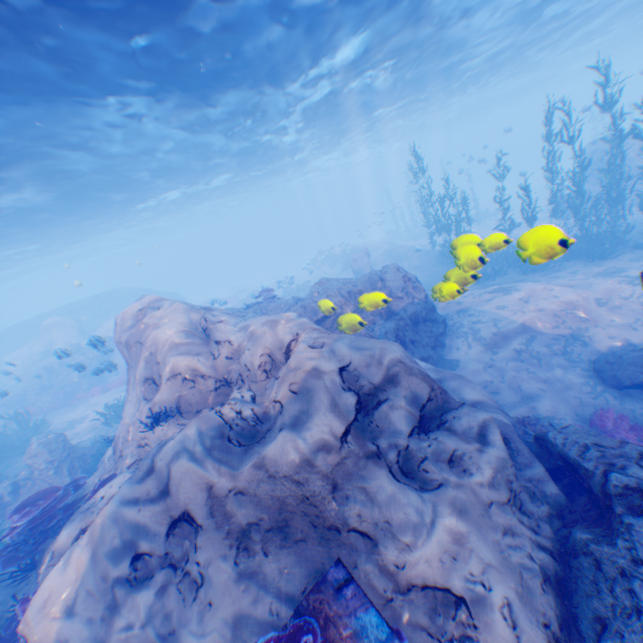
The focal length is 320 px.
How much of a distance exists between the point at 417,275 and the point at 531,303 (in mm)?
10669

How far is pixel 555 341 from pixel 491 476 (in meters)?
7.90

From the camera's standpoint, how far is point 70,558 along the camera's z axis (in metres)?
5.14

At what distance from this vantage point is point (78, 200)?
73.0 ft

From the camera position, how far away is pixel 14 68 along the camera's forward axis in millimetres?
9016

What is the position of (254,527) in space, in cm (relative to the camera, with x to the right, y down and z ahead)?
(-103, 318, 495)

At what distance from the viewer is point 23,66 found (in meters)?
9.06

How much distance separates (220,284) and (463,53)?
61357mm

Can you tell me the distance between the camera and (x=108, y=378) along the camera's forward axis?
25672 mm

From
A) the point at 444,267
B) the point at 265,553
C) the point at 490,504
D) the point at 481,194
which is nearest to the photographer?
the point at 490,504

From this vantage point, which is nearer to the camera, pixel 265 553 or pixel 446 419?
pixel 265 553

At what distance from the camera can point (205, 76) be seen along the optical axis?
12820 millimetres

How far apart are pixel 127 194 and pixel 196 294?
152 feet

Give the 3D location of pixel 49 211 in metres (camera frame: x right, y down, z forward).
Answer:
(-18.89, -7.65, 22.34)

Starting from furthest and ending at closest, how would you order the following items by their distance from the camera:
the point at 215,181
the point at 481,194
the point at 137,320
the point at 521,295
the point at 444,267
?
1. the point at 481,194
2. the point at 215,181
3. the point at 444,267
4. the point at 521,295
5. the point at 137,320

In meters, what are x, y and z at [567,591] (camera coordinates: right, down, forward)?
(3.24, 3.56, 4.24)

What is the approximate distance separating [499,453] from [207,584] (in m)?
4.69

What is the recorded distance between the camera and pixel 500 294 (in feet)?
42.5

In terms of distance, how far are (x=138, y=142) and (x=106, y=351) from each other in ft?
35.2

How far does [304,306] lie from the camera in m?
11.7

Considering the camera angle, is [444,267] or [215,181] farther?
[215,181]

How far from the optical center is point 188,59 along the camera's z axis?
11375 millimetres

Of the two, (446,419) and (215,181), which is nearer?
(446,419)
